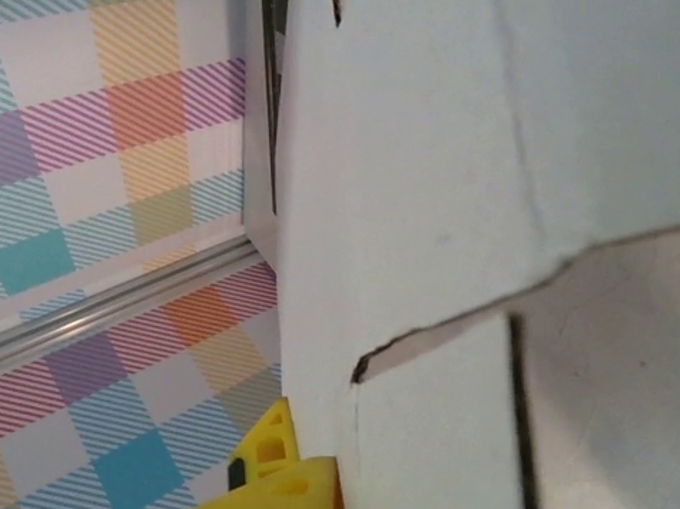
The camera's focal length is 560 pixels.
camera-to-point at (92, 135) distance: 25 inches.
camera-to-point at (189, 346) distance: 32 inches.
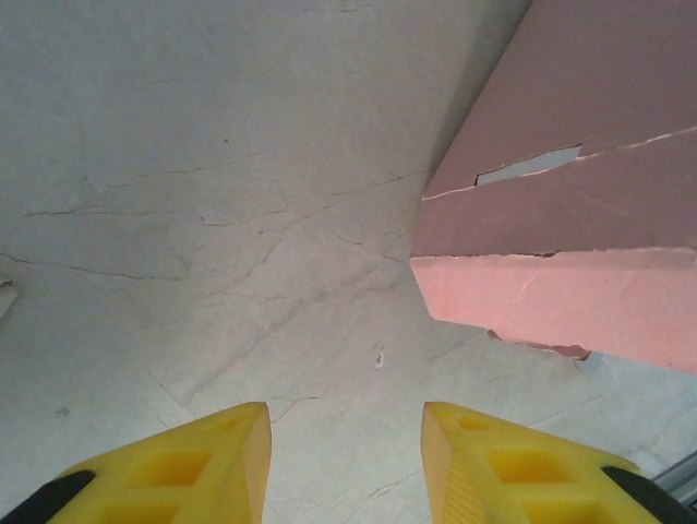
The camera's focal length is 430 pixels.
camera-to-point at (471, 260) distance: 6 inches.
camera-to-point at (368, 436) distance: 9 inches.
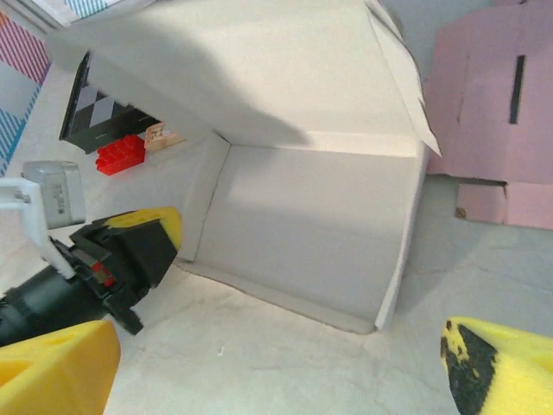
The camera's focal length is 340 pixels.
camera-to-point at (263, 101) distance: 10 inches.
camera-to-point at (463, 105) distance: 10 inches.
